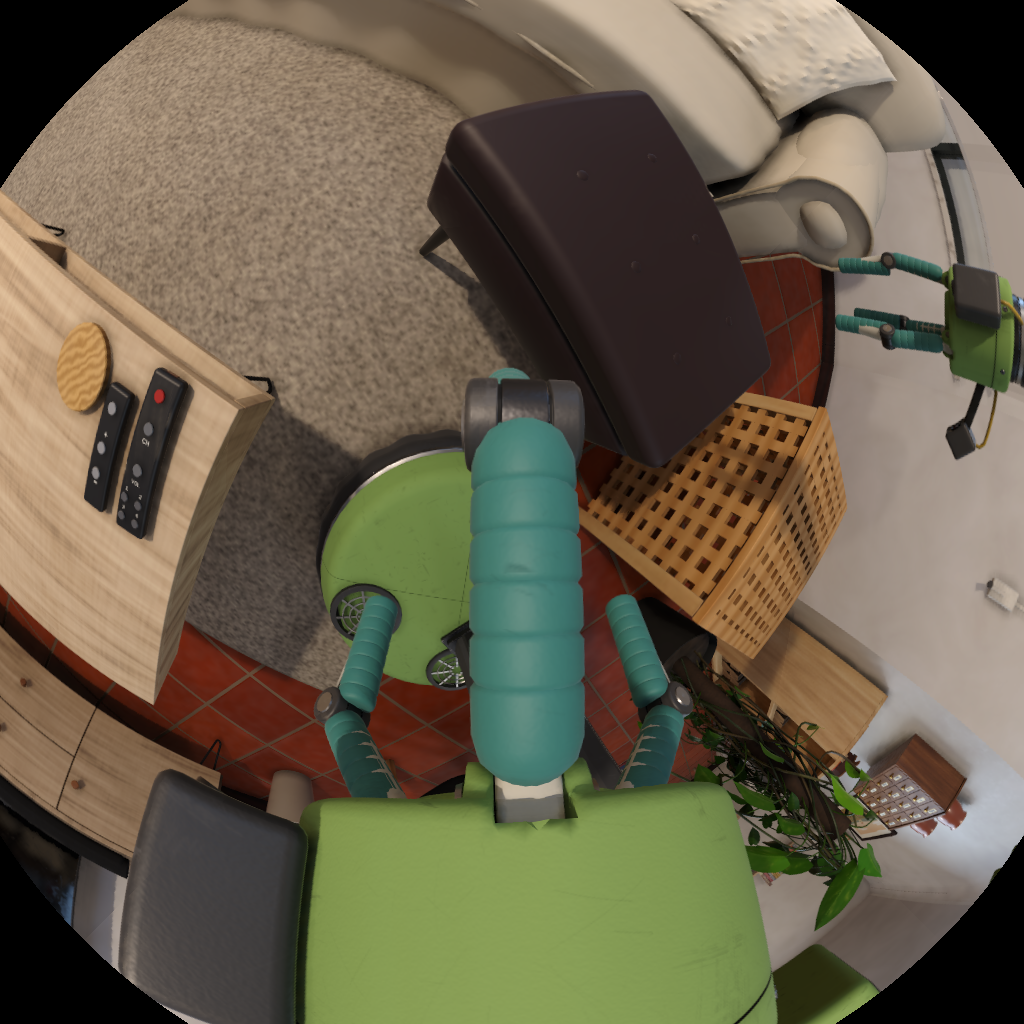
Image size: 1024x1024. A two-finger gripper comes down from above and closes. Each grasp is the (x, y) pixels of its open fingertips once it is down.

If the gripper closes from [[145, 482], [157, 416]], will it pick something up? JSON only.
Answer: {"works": false, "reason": "too_narrow"}

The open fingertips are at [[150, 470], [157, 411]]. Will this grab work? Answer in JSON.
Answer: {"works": false, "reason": "too_narrow"}

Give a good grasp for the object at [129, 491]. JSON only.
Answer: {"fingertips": [[127, 437], [175, 462]]}

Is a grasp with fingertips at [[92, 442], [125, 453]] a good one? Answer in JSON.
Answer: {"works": true}

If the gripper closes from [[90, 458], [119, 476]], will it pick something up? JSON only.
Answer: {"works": true}

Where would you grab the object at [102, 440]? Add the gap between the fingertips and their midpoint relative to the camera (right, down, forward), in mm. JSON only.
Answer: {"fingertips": [[92, 436], [124, 468]], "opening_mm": 65, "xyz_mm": [-445, -66, 218]}

